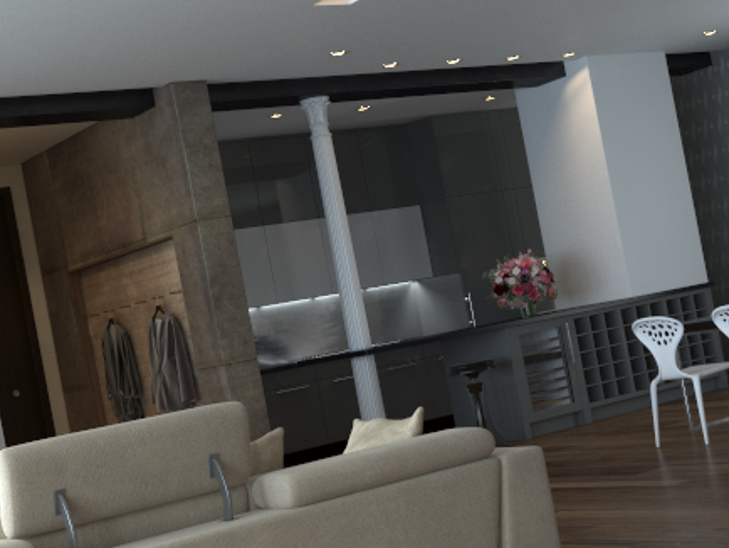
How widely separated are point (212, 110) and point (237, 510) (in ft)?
22.2

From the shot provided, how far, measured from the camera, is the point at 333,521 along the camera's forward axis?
4.58m

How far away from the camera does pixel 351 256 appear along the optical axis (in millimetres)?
11421

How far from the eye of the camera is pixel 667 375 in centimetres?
931

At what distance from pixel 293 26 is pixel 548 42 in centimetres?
294

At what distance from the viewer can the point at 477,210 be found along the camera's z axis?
14.5 metres

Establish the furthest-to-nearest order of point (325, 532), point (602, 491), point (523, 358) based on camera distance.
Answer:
point (523, 358) → point (602, 491) → point (325, 532)

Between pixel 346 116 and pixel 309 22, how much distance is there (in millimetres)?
4292

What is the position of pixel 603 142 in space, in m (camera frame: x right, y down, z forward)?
(2.01, -1.11, 12.44)

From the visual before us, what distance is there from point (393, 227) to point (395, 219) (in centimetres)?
9

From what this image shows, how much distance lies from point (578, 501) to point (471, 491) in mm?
2959

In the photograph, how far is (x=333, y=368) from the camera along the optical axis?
13.4 metres

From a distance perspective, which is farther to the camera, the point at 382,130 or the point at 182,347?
the point at 382,130

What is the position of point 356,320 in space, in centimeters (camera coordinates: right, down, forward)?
(-6, 35, 1137)

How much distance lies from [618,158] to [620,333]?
1479mm

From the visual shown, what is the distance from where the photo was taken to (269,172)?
45.2ft

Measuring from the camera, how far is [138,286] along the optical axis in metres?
11.4

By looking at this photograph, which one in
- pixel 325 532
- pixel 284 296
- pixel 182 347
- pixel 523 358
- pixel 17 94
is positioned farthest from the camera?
pixel 284 296

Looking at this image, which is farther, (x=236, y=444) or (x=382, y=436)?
(x=382, y=436)

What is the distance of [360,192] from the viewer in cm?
1428

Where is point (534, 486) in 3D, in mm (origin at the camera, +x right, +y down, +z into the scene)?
(578, 720, 5018)

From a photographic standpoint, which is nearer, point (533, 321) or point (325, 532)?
point (325, 532)

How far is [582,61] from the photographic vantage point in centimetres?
1250
